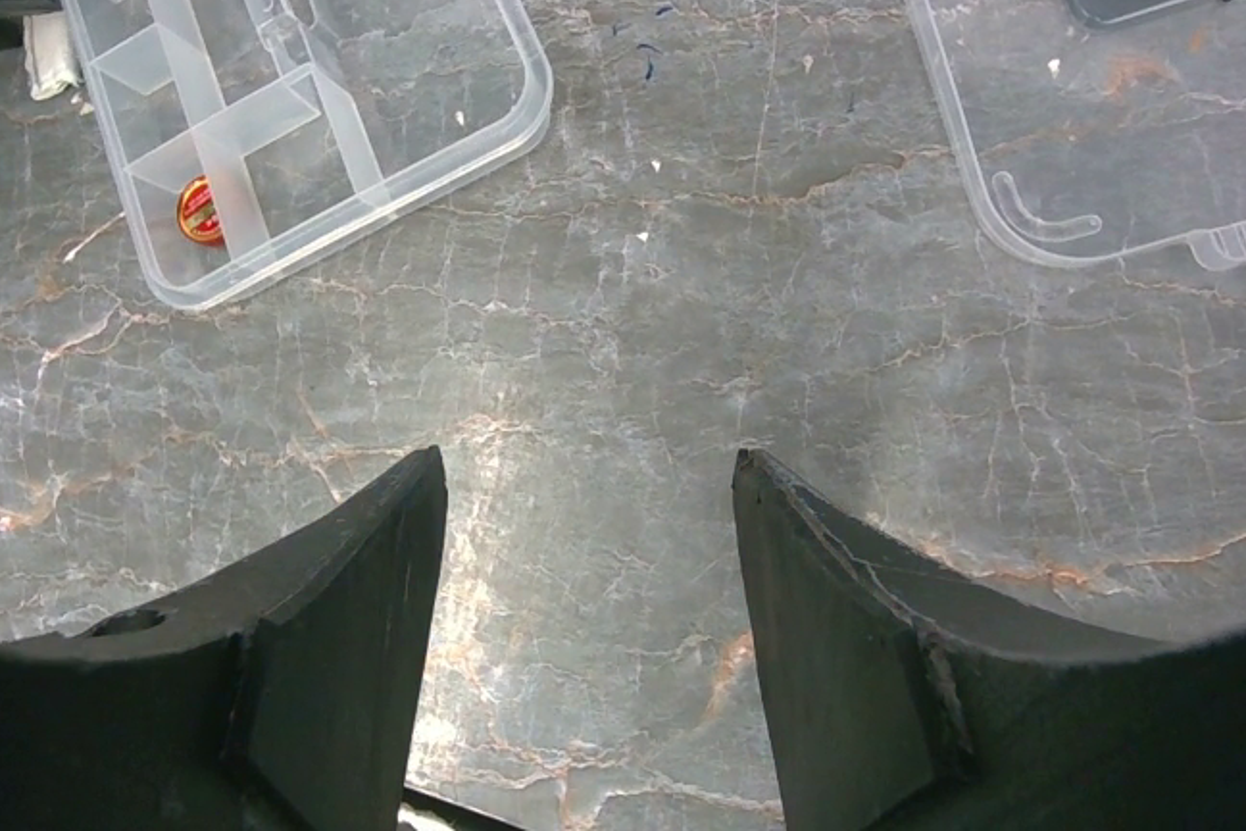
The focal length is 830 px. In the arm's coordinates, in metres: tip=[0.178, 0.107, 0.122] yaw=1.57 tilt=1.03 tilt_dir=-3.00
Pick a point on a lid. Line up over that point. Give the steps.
Lid: at (1168, 56)
Spot straight below the gripper: (676, 469)
Offset right in the picture ≈ 0.147 m
Offset up in the picture ≈ 0.119 m
Picture right, in the arm's axes = (cos(yaw), sin(yaw)) = (cos(1.57), sin(1.57)) = (0.001, 1.000)
Picture up, in the arm's axes = (-sin(yaw), cos(yaw)) = (-1.000, 0.001)
Move = offset right × picture right + offset up × picture up = 0.147 × (0.001, 1.000) + 0.119 × (-1.000, 0.001) = (-0.119, 0.147) m
Goal = tip + move = (0.178, 0.107) + (-0.119, 0.147) = (0.059, 0.254) m
Distance to move = √((-0.119)² + 0.147²) = 0.189 m
Lined up before moving (within 0.02 m)? 0.189 ≥ 0.02, so no
